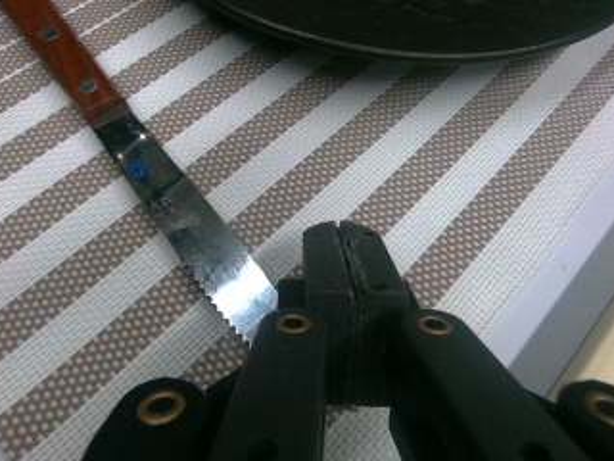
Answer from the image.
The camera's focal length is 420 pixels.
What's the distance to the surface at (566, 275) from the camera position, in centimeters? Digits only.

11.8

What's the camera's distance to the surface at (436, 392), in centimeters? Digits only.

5.8

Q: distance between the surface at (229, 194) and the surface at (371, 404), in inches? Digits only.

2.8

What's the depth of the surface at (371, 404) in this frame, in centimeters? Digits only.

7.9

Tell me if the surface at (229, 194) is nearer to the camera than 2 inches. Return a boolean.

False

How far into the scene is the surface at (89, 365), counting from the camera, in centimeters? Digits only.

10.2

